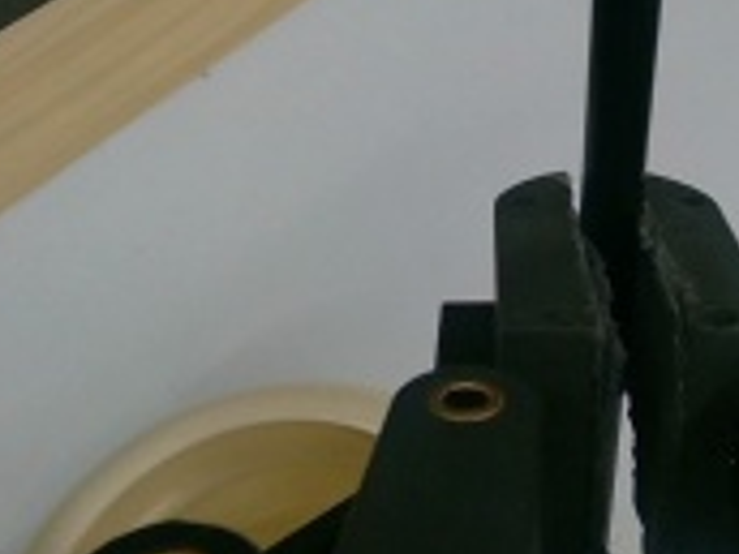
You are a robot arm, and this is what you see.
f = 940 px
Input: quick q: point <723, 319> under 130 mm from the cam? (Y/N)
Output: Y
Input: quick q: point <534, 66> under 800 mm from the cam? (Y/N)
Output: Y
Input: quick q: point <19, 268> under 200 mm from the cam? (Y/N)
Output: N
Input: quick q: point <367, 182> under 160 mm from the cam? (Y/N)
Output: N
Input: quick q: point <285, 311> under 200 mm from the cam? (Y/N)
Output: N
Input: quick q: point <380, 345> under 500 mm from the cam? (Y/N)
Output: Y
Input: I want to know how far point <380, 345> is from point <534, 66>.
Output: The distance is about 133 mm.
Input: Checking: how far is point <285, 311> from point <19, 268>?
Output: Around 88 mm, point to point.
